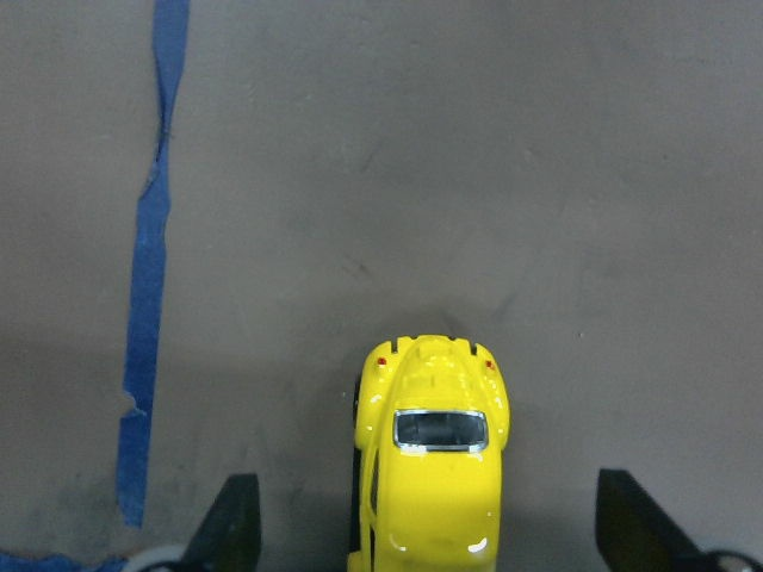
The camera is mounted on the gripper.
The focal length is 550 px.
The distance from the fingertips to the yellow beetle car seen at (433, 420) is 0.9 inches.
